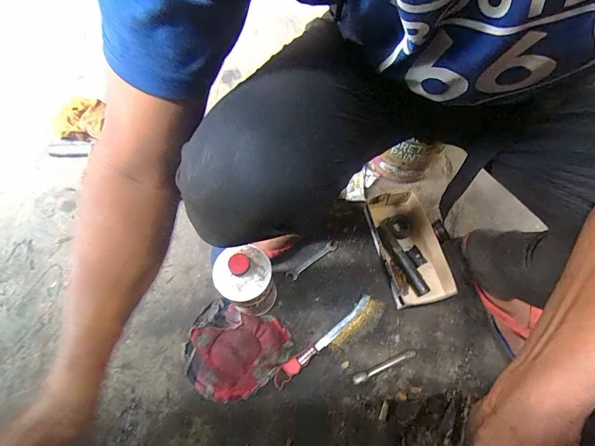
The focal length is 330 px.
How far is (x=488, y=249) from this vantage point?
0.574m

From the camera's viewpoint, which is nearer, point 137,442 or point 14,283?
point 137,442

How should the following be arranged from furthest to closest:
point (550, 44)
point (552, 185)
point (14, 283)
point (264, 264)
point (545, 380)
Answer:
point (14, 283) → point (264, 264) → point (552, 185) → point (550, 44) → point (545, 380)

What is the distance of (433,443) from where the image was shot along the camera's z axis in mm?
560

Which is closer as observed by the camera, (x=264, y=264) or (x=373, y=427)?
(x=264, y=264)

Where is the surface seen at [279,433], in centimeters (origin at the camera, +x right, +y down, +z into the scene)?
(-3.1, 35.9, 56.5)

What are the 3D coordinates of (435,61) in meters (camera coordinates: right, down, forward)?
(0.110, -0.129, 0.266)

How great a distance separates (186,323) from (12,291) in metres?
0.357

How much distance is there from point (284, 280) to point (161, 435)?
0.337m

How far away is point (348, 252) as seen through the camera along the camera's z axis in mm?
692

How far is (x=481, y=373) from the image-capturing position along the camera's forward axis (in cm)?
60.3

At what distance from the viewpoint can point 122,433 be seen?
1.848ft

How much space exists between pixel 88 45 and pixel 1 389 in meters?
0.846

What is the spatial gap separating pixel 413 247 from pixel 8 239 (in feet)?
2.743

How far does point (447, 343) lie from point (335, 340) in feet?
0.698

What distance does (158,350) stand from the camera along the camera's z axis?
614 millimetres

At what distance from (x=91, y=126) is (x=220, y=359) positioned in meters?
0.577

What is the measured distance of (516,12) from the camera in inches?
7.97

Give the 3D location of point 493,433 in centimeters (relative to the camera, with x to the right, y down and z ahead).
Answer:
(11.7, 12.5, 19.8)

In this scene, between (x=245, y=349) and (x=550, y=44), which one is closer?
(x=550, y=44)

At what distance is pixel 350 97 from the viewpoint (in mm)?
306

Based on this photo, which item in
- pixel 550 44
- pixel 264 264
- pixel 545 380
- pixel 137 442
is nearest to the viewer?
pixel 545 380

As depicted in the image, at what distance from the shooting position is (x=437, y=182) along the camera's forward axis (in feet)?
2.451
